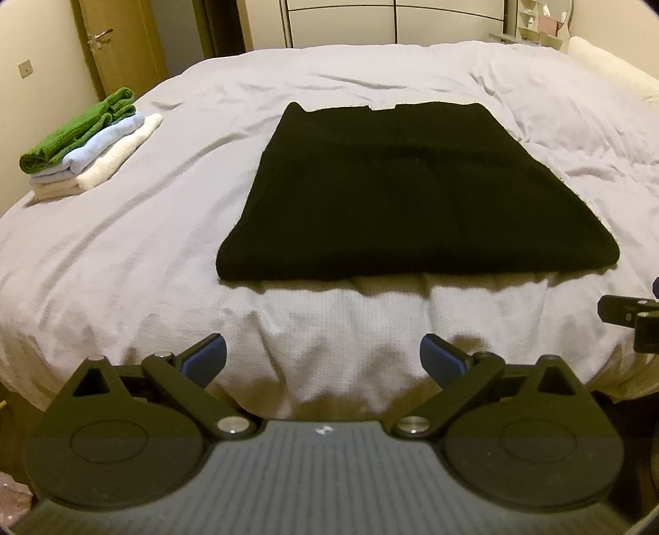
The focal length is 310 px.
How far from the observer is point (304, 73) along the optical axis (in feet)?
2.419

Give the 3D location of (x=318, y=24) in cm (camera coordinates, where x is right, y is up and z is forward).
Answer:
(-8.2, 175.9, 172.7)

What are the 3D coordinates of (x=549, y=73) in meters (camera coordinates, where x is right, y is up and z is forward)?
(0.622, 0.542, 0.568)

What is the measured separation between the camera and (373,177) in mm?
330

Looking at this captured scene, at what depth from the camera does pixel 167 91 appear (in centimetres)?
80.2

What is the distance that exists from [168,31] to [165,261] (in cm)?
357.1

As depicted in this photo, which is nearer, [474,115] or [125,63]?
[474,115]

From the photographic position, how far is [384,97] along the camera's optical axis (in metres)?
0.613

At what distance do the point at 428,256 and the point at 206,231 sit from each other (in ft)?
0.749

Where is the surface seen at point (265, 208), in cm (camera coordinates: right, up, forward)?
(-6.6, 5.8, 30.9)

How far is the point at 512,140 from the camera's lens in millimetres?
426

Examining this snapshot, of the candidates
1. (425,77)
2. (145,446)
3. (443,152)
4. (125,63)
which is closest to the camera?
(145,446)

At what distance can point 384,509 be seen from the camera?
3.8 centimetres

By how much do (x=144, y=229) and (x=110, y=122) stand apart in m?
0.406

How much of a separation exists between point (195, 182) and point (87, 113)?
0.419m

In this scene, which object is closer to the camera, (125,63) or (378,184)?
(378,184)

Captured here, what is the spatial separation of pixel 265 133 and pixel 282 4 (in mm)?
1994

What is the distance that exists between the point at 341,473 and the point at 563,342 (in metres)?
0.264

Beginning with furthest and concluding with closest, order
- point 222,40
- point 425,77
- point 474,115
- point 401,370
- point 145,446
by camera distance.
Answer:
point 222,40 → point 425,77 → point 474,115 → point 401,370 → point 145,446

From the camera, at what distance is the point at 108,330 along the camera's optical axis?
9.57 inches

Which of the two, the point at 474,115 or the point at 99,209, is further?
the point at 474,115

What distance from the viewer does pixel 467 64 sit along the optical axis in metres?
0.784

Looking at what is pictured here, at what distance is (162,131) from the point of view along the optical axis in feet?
1.899
